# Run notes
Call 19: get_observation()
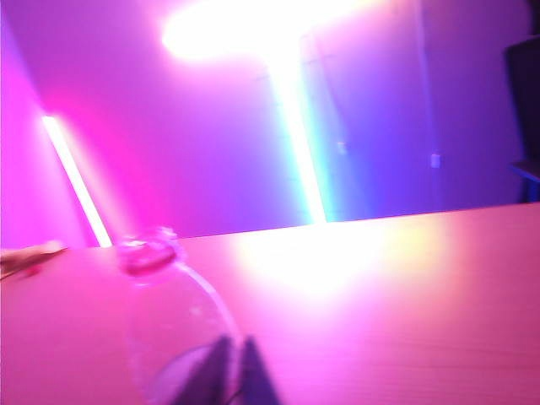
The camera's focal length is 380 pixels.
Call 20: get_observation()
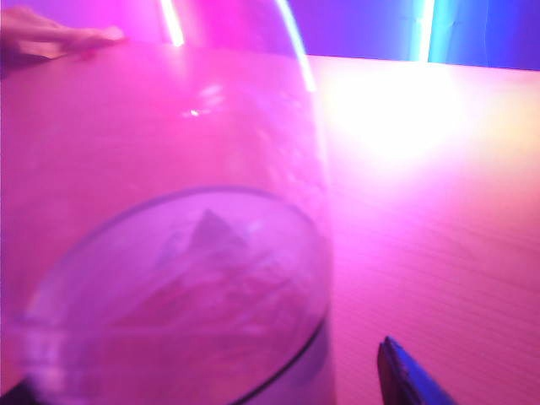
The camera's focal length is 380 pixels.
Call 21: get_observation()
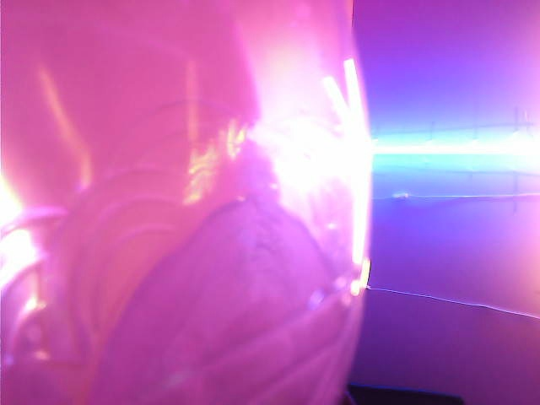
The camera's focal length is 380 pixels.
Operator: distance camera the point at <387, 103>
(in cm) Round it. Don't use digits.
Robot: one hundred seventy-three centimetres
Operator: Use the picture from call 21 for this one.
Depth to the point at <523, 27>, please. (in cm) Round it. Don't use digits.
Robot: one hundred fifty-three centimetres
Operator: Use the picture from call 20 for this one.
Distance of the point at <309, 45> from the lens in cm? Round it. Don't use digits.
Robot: one hundred ninety-nine centimetres
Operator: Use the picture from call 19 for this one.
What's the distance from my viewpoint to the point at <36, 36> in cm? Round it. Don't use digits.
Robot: two hundred twenty-nine centimetres
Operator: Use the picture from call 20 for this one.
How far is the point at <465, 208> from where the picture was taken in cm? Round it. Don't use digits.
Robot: twenty-nine centimetres
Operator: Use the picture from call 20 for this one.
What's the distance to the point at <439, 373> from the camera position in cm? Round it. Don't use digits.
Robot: nineteen centimetres
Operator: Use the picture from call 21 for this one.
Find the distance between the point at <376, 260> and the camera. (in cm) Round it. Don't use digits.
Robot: one hundred seventy-two centimetres
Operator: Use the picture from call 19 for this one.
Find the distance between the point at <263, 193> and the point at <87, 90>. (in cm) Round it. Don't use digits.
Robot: one hundred twenty-four centimetres
